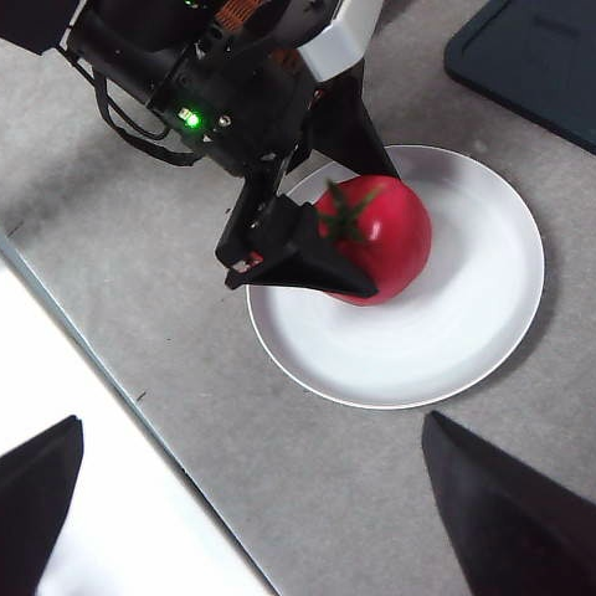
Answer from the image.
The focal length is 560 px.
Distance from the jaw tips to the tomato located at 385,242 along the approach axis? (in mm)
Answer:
201
